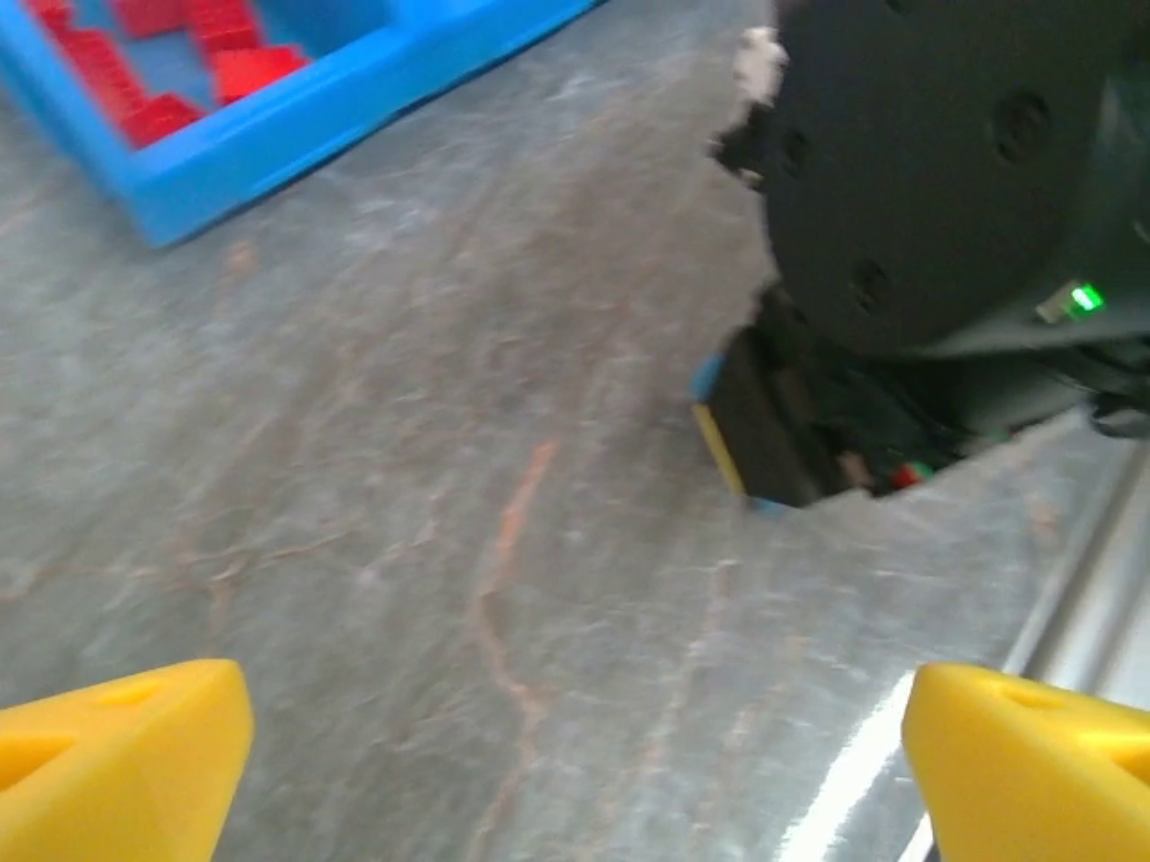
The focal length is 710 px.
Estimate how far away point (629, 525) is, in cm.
28.1
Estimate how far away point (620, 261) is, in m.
0.341
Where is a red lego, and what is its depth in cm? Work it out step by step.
Position in the image: (245, 72)
Edges: (216, 81), (294, 48)
Apparent size = sqrt((294 - 216)**2 + (81 - 48)**2) = 85 px
Physical size ~ 4.0 cm
Depth = focal length * physical size / apparent size = 710 * 4.0 / 85 = 33.4 cm
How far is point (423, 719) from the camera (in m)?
0.242
